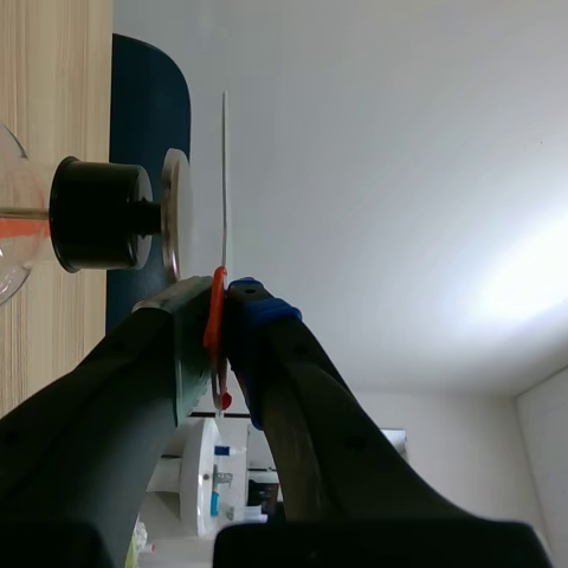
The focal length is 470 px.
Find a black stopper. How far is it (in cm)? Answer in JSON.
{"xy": [105, 215], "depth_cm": 14.3}
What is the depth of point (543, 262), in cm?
154.1
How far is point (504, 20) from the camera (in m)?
0.908
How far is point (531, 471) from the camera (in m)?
2.394
